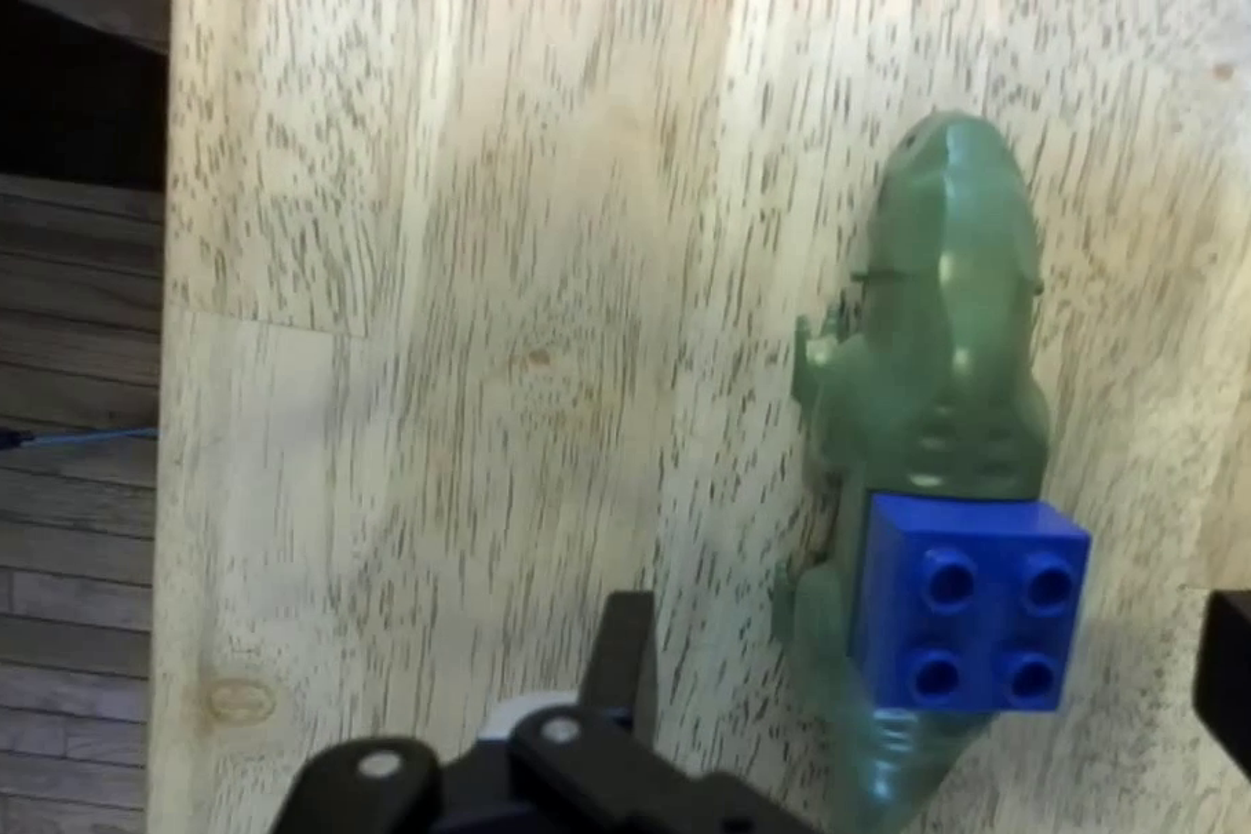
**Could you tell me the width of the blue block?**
3.6 centimetres

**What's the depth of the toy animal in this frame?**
17.3 centimetres

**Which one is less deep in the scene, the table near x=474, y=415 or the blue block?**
The blue block

